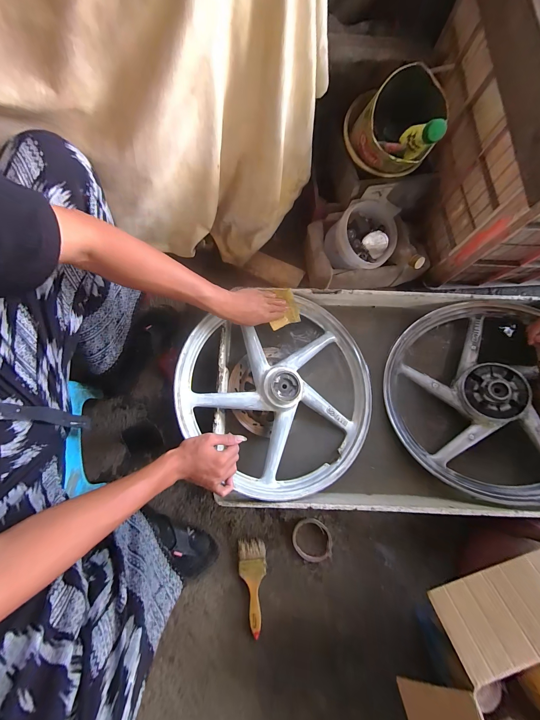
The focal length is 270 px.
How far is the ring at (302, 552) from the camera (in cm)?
61.7
